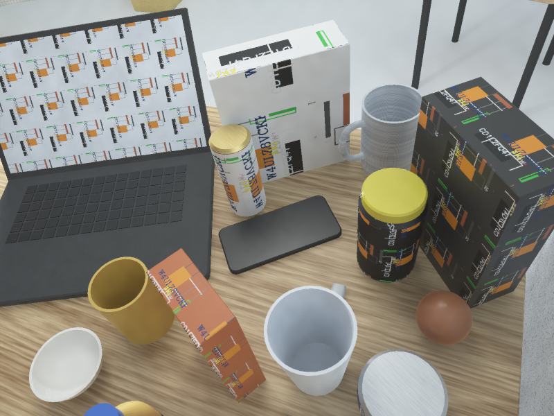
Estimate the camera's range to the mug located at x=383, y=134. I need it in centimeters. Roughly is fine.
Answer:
56 cm
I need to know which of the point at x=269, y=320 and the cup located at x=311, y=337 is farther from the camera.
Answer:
the cup located at x=311, y=337
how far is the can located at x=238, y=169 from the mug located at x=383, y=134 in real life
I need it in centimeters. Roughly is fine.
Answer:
19 cm
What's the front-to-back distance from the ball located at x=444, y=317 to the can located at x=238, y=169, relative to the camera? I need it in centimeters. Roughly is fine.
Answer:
10 cm
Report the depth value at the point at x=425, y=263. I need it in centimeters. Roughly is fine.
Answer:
54 cm
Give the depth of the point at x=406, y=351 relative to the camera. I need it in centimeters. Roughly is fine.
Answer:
44 cm
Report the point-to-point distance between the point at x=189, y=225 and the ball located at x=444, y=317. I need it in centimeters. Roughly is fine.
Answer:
35 cm
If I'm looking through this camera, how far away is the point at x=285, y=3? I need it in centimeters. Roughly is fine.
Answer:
232 cm
